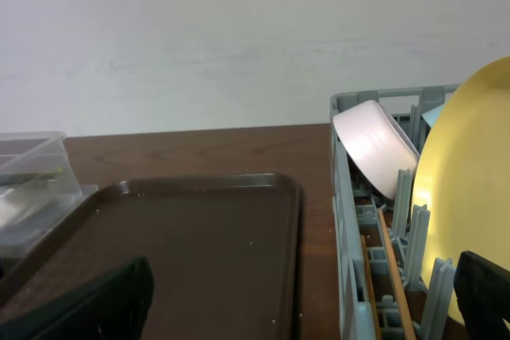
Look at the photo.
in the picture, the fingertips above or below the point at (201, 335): above
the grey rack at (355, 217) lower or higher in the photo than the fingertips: higher
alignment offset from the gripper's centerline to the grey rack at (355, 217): 4 cm right, then 5 cm down
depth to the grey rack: 22 cm
